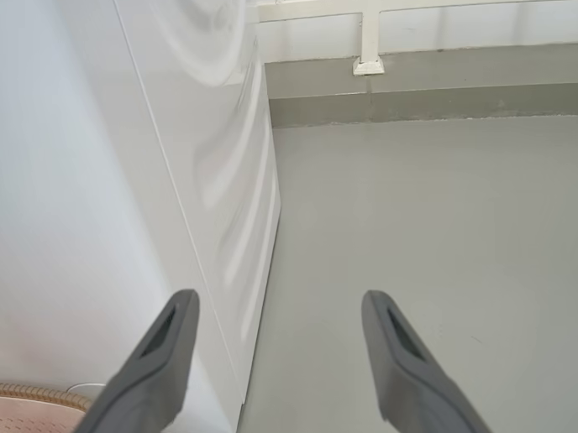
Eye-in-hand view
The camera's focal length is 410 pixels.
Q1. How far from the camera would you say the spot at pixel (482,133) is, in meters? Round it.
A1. about 0.83 m

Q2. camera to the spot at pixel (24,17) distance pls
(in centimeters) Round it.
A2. about 15 cm

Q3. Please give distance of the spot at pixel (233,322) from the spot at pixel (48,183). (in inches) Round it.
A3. about 9 in

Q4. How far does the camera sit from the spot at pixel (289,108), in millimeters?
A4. about 909 mm

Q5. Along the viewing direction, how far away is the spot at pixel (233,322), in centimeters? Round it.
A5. about 39 cm

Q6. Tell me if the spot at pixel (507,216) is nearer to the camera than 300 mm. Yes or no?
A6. no

